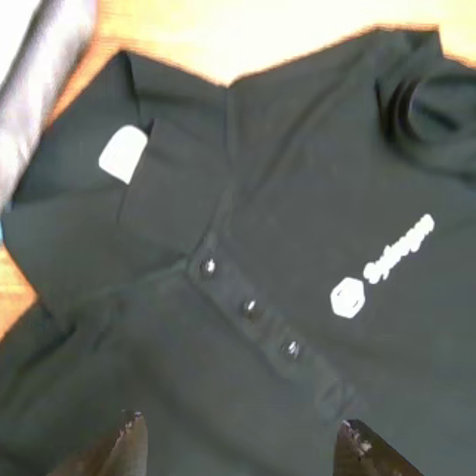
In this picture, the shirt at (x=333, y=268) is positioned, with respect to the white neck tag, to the right.
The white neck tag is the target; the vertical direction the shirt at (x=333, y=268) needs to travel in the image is up.
